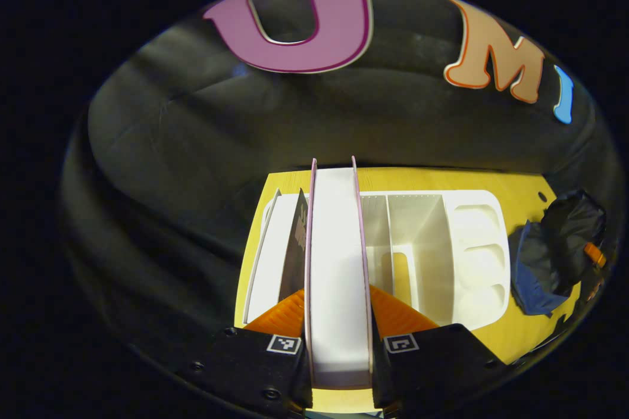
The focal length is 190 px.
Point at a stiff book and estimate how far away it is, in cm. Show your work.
Position in the image: (338, 258)
Edges: (305, 275), (368, 275)
Span in the image = 368 - 305 = 63 px
Actual span ≈ 4.0 cm
Depth = focal length · actual span / span in the image = 190 · 4.0 / 63 = 12.1 cm
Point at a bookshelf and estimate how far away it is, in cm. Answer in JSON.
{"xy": [471, 252], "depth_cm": 22.3}
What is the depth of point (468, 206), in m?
0.253
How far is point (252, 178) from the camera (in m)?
0.481
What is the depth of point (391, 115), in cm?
31.7
